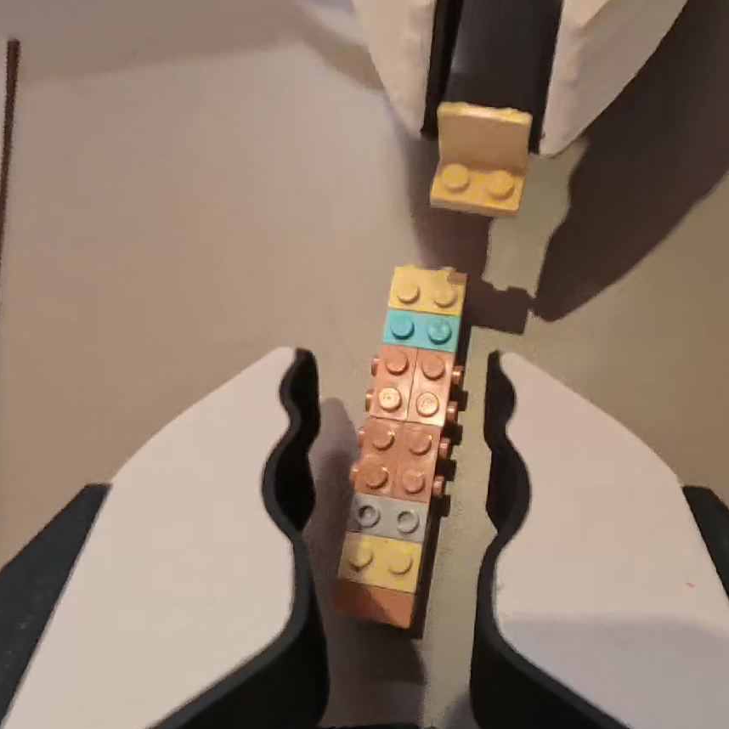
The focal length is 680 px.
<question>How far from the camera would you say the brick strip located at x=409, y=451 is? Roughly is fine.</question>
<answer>14 cm or so.</answer>
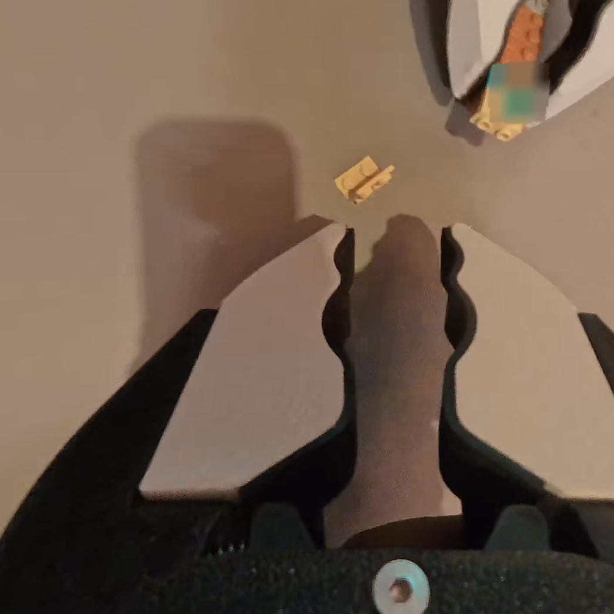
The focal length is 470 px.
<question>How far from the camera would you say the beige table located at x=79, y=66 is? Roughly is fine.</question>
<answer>16 cm or so.</answer>
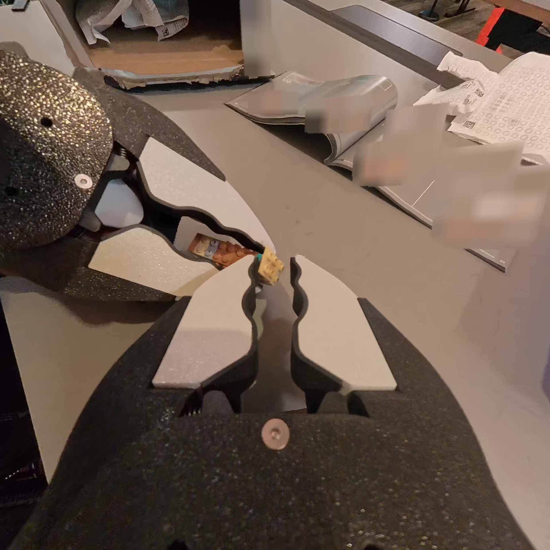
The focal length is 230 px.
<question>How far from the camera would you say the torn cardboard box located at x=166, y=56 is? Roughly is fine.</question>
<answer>34 cm or so.</answer>
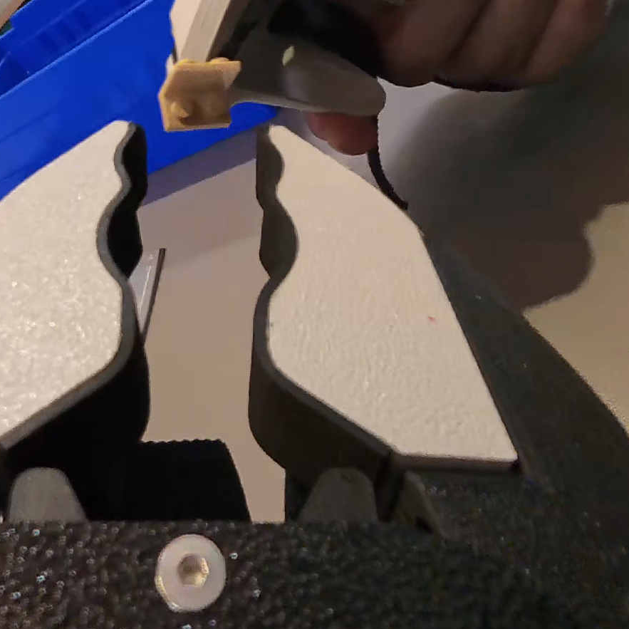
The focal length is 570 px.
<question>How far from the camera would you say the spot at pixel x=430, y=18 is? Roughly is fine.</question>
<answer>17 cm or so.</answer>
